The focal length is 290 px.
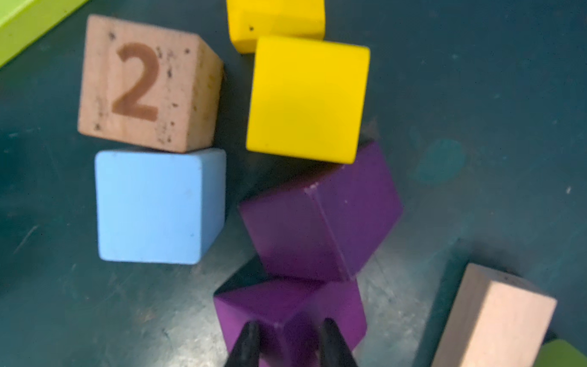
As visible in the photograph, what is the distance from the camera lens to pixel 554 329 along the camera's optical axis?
0.393 feet

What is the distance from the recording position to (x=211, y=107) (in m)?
0.093

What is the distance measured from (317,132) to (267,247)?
0.151ft

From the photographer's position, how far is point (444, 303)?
11.7cm

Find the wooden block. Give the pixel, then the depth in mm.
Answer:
(147, 83), 73 mm

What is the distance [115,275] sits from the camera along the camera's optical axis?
112 millimetres

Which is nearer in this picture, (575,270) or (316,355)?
(316,355)

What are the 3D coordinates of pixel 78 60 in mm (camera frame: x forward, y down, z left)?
(100, -41, 78)

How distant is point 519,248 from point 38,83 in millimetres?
190

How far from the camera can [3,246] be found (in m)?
0.109

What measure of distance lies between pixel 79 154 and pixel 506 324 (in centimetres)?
16.3

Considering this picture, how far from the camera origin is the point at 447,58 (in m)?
0.104

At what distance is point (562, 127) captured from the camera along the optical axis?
10.9 centimetres

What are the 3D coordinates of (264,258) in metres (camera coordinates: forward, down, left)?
(0.108, 0.026, 0.011)

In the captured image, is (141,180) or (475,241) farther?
(475,241)

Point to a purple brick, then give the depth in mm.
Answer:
[286, 303], 95 mm

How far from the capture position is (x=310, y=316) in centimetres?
9.4

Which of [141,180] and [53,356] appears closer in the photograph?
[141,180]

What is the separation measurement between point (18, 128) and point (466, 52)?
16.6 cm
